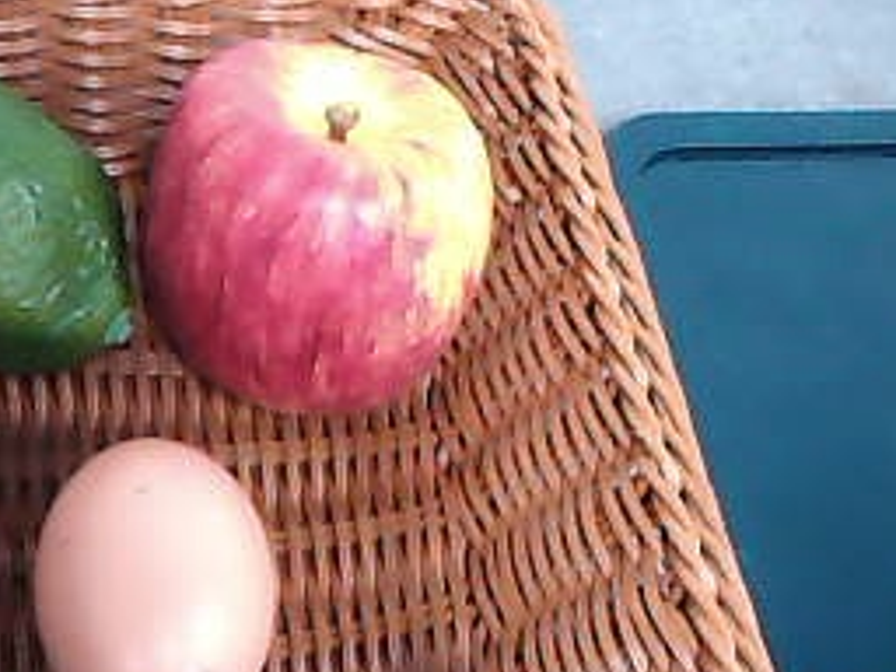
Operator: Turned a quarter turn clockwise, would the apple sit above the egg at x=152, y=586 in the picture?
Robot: no
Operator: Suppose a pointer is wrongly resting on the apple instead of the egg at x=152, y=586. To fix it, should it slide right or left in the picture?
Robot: left
